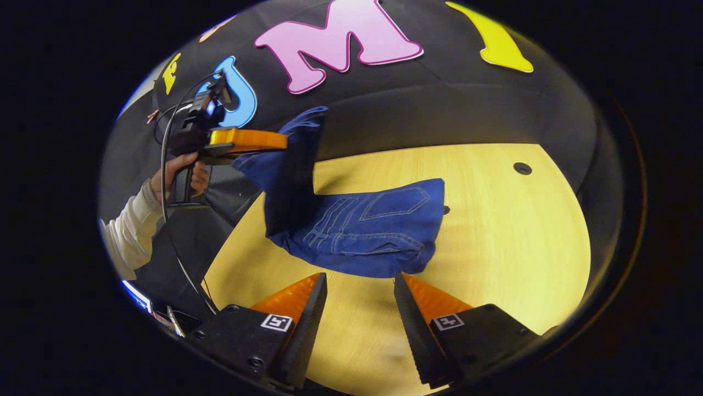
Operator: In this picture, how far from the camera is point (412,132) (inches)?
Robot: 18.1 in.
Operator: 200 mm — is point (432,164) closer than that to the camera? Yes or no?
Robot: no
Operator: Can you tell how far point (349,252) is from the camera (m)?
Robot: I'd say 0.316 m.
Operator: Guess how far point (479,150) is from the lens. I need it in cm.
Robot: 39.4 cm, roughly.
